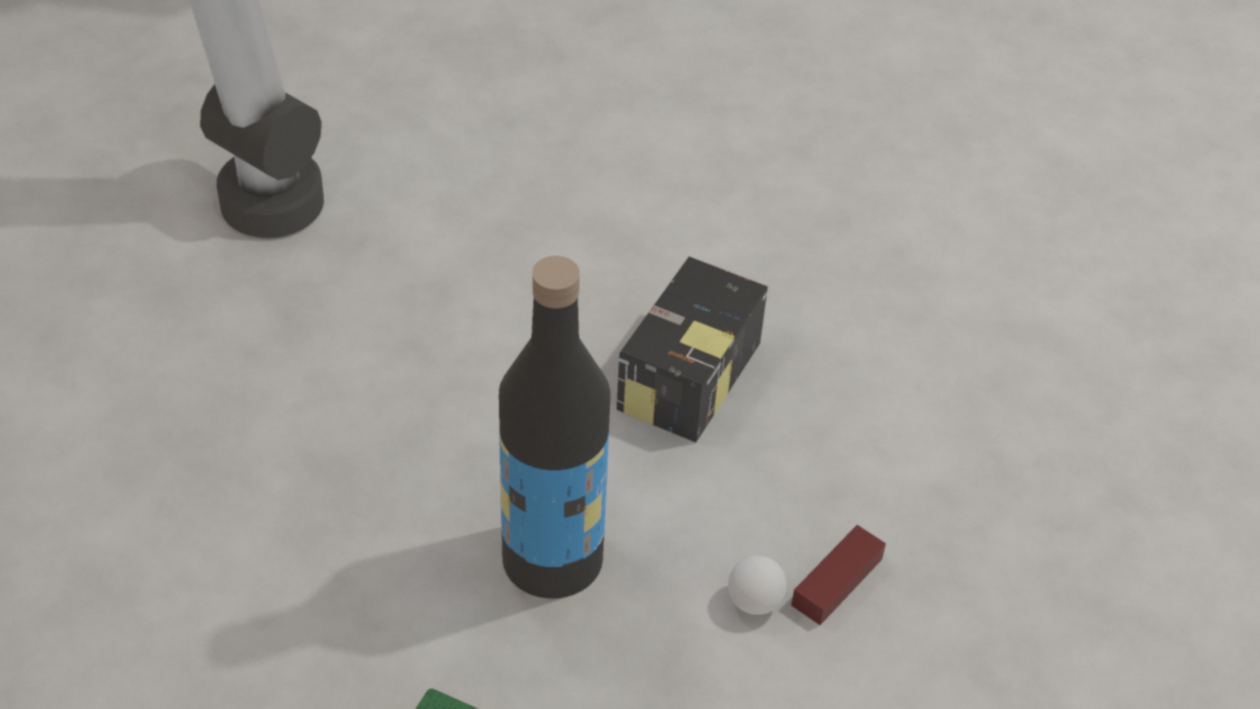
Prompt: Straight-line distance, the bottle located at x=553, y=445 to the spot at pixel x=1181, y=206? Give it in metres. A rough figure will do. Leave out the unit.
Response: 0.7

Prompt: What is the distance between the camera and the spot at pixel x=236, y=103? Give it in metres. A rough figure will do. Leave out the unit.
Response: 1.5

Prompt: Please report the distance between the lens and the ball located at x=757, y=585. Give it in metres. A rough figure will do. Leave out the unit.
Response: 1.3

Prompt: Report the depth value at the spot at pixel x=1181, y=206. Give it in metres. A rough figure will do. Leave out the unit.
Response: 1.7

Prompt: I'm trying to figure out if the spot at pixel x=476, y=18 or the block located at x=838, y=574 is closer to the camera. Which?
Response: block located at x=838, y=574

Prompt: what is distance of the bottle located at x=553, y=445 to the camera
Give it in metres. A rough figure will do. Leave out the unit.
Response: 1.2

